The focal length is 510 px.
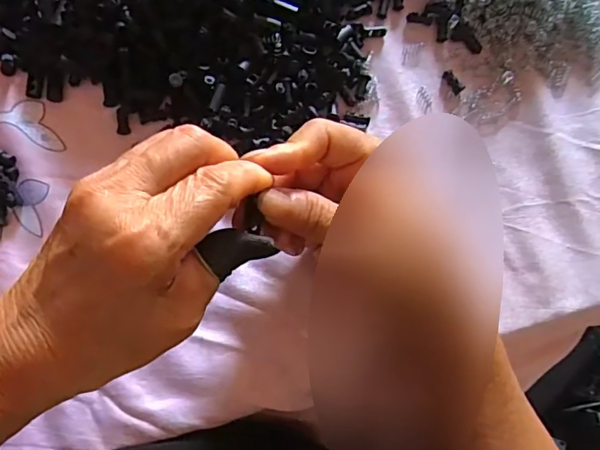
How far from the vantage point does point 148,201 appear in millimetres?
197

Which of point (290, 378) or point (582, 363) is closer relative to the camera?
point (290, 378)

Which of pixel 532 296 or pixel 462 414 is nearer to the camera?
pixel 462 414

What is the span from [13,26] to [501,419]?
0.365 metres

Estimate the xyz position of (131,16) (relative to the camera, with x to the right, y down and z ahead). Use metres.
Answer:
(-0.099, -0.123, 0.294)

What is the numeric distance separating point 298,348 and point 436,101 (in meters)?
0.183

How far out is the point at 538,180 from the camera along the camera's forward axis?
0.335 metres

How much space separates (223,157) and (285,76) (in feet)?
0.372

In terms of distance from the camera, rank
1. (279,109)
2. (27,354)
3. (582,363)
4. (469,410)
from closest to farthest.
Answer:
(27,354), (469,410), (279,109), (582,363)

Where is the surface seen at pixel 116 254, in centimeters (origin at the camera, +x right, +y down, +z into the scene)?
(-6.7, 1.1, 18.3)

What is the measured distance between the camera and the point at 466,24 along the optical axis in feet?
1.106

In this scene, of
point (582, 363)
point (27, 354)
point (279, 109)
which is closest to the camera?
point (27, 354)

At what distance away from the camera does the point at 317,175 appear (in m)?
0.274

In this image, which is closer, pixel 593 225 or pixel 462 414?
pixel 462 414

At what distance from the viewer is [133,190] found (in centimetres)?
19.8

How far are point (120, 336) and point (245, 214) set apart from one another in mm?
81

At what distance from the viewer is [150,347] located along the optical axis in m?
0.213

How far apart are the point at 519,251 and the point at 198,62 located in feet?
0.765

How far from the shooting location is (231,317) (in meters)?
0.309

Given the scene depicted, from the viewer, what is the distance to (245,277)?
12.24 inches

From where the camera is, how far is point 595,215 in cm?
33.6

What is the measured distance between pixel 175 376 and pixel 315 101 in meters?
0.190

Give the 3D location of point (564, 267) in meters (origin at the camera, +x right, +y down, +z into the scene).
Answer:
(0.168, 0.027, 0.330)
